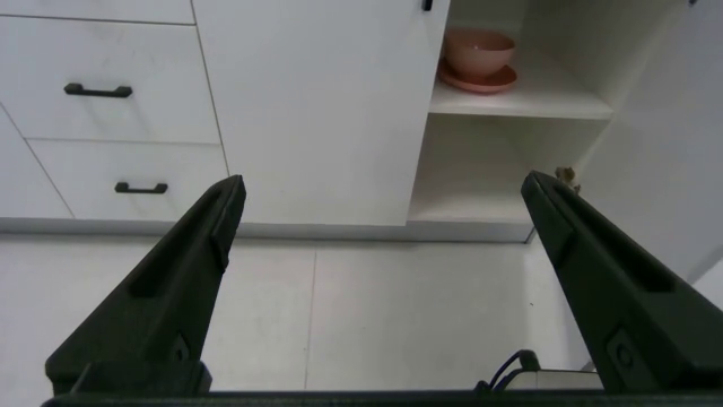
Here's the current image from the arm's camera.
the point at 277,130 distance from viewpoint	69.2 cm
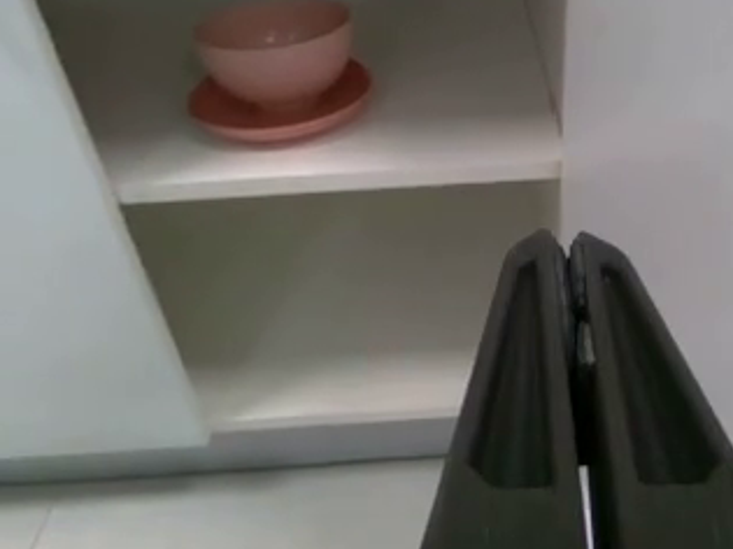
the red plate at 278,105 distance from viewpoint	70.4 cm
